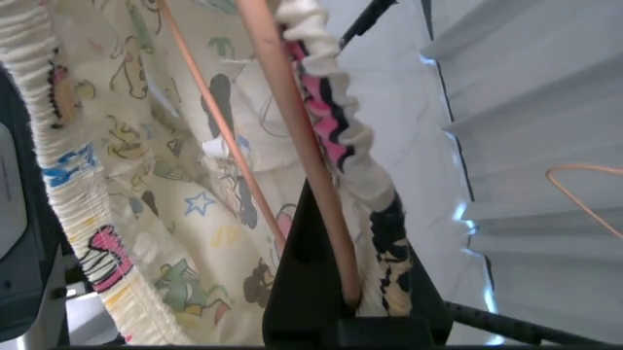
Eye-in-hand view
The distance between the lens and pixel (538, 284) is 48.4 inches.
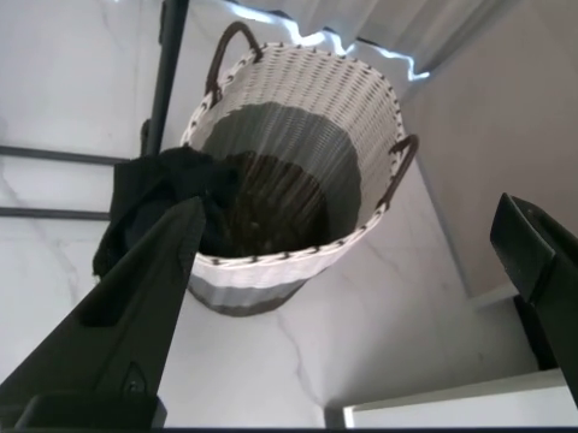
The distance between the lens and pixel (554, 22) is 40.1 inches.
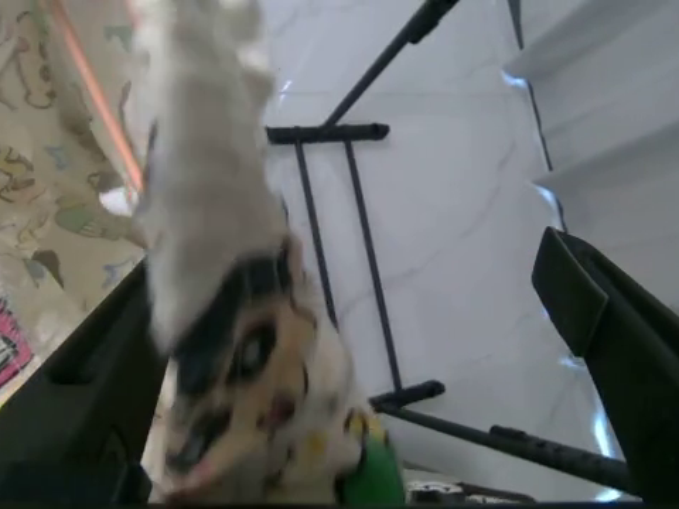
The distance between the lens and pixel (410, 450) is 46.9 inches.
